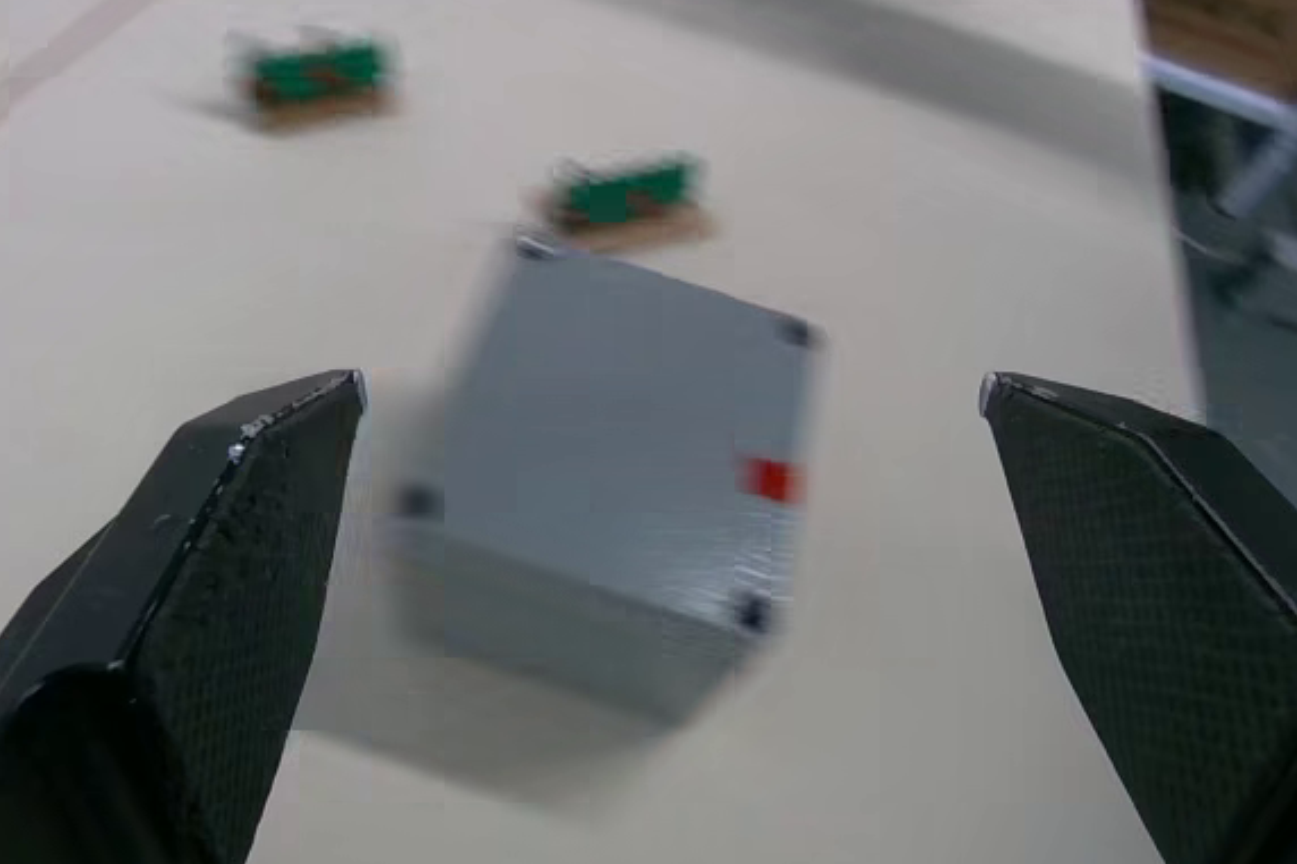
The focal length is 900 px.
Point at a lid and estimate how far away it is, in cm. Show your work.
Pixel: (604, 411)
Opposite edges: (462, 380), (796, 482)
Apparent size = √((796 - 462)² + (482 - 380)²) = 349 px
Physical size ≈ 6.7 cm
Distance = focal length · physical size / apparent size = 900 · 6.7 / 349 = 17.3 cm
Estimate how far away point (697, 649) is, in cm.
16.2
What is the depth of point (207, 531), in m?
0.064
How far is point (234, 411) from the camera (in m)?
0.082
